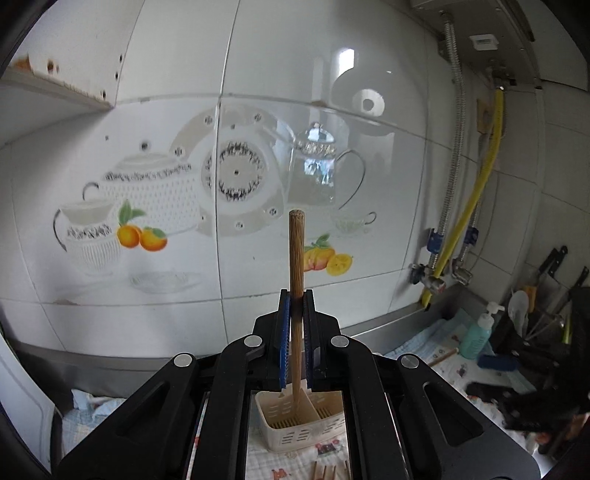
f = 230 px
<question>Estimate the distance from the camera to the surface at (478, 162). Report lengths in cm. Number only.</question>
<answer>41.6</answer>
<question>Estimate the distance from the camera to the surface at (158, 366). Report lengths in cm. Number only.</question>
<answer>26.4</answer>
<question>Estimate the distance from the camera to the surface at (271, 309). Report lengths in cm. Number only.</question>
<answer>32.4</answer>
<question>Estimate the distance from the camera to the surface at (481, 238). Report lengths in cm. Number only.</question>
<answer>49.8</answer>
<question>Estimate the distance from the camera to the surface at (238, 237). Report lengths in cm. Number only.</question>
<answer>26.7</answer>
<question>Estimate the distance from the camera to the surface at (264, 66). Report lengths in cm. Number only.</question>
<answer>20.2</answer>
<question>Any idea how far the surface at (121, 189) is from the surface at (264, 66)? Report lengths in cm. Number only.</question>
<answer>21.1</answer>
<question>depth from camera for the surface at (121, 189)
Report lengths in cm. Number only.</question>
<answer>19.1</answer>
